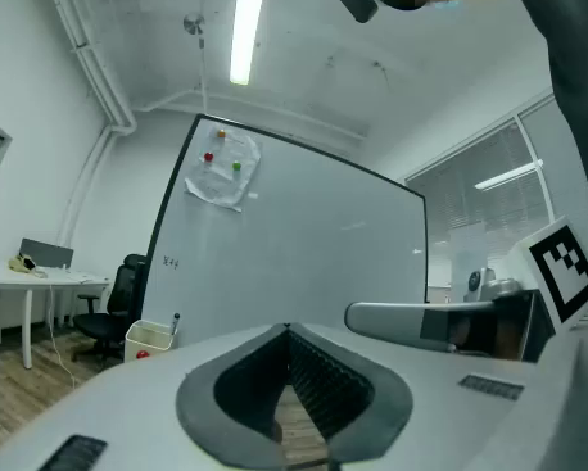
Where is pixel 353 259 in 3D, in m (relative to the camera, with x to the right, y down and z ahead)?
(0.232, 0.096, 0.732)

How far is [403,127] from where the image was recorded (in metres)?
2.051

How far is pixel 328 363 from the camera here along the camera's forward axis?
2.86 inches

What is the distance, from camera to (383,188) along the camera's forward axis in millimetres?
858

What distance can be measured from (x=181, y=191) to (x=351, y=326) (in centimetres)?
60.9

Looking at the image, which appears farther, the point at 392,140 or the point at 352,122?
the point at 352,122

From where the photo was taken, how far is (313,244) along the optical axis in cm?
68.2

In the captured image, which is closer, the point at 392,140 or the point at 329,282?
the point at 329,282

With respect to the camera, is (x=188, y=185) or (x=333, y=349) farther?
(x=188, y=185)

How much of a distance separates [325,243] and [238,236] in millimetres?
310

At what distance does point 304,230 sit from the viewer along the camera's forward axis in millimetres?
678

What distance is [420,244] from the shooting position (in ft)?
2.943

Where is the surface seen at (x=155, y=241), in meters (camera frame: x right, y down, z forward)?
(-0.411, 0.021, 0.503)

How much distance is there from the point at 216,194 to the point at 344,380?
619mm

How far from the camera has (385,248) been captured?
2.634 ft

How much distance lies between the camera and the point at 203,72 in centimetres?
150.3

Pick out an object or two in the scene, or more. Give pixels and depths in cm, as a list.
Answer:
- thin dark marker [175, 318]: 42.8 cm

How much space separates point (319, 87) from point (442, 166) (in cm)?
183.4
